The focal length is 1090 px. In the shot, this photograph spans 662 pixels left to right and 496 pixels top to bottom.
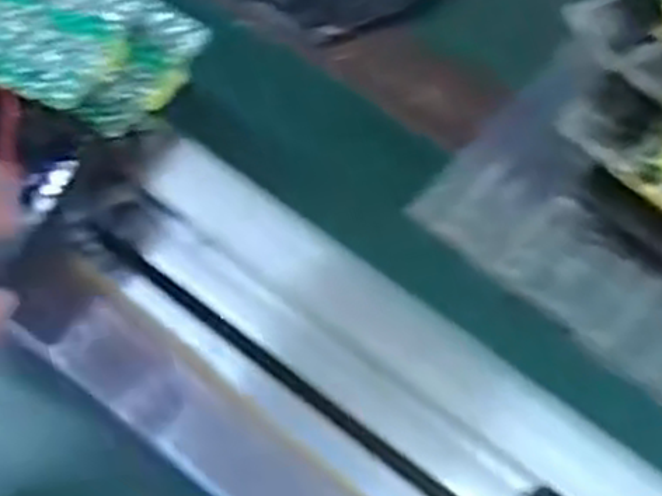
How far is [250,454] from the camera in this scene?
1.521 ft

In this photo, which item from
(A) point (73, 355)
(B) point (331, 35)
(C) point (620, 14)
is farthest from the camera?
(B) point (331, 35)

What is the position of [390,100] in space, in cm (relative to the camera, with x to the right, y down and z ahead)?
(3.1, -7.6, 56.3)

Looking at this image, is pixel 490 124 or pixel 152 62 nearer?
pixel 152 62

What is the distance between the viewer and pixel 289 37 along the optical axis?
0.587 m

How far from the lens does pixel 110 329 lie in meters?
0.464

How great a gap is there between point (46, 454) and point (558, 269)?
263 millimetres

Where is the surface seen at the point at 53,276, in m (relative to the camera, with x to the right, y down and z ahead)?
(-0.116, 0.012, 0.462)

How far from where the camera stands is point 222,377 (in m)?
0.457

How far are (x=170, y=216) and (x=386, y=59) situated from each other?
0.161 meters

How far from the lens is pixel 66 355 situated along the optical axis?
0.472 meters

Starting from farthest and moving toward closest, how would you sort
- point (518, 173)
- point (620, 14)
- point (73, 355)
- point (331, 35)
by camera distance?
point (331, 35)
point (518, 173)
point (73, 355)
point (620, 14)

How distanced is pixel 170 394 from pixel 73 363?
0.044m

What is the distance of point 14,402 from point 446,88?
0.270 m

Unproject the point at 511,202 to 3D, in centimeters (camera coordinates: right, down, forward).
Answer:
(8.6, -2.2, 51.9)

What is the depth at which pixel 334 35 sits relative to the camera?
1.915ft

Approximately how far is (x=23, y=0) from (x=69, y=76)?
0.046m

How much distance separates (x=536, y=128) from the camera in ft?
1.747

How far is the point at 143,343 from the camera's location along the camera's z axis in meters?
0.463

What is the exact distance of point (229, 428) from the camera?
1.522 feet

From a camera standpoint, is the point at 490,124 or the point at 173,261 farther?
the point at 490,124
